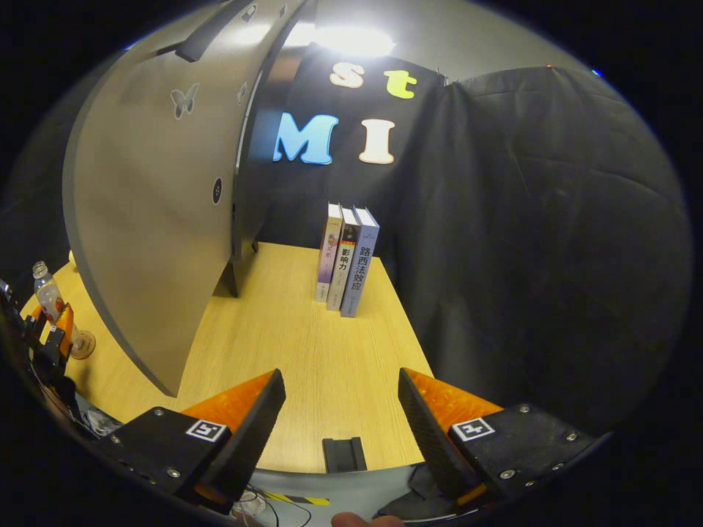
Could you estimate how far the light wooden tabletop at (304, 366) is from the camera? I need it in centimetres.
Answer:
About 40.9cm.
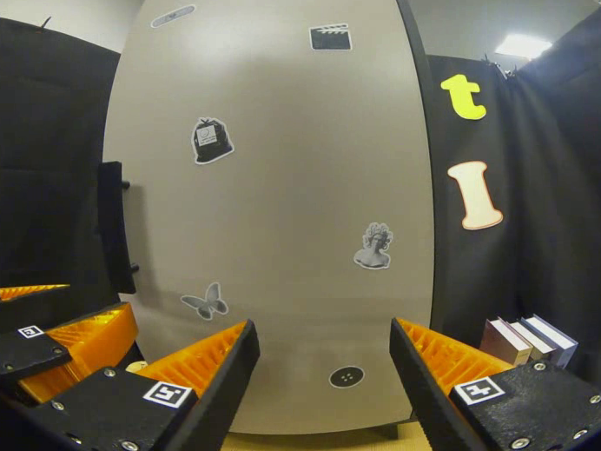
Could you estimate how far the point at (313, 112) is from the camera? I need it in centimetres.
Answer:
About 25.4cm.
